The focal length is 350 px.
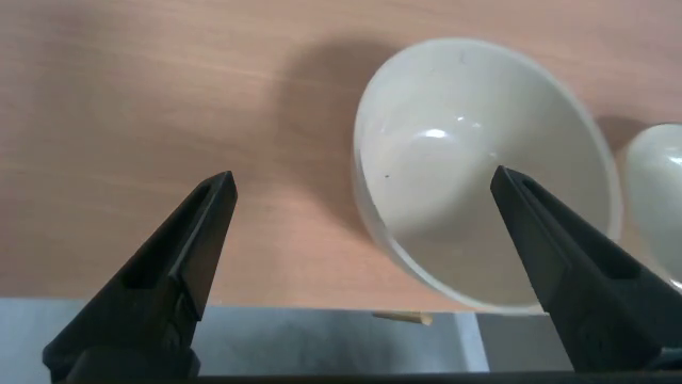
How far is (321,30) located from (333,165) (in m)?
0.116

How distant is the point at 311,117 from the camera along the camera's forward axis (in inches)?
10.25

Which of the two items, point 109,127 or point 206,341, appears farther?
point 206,341

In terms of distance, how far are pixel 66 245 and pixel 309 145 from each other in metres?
0.163

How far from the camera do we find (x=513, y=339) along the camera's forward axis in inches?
31.14

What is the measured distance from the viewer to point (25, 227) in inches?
7.96

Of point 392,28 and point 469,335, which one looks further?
point 469,335

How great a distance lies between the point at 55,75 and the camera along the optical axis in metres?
0.226

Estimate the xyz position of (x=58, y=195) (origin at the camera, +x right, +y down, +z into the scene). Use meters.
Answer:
(-0.172, 0.000, 0.210)

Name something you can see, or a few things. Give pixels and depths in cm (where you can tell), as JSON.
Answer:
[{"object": "bowl", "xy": [480, 181], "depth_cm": 24.9}, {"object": "dish", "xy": [655, 176]}]

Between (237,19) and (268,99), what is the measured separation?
7.1 centimetres

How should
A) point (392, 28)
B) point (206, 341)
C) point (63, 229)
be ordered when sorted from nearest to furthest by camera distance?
1. point (63, 229)
2. point (392, 28)
3. point (206, 341)

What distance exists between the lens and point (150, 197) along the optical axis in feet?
0.724

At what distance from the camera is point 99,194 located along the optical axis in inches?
8.46

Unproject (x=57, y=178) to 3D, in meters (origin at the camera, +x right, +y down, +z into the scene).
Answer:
(-0.174, -0.011, 0.212)

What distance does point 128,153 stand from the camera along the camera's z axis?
0.225 meters

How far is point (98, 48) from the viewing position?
0.777ft

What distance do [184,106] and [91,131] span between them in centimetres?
6.0
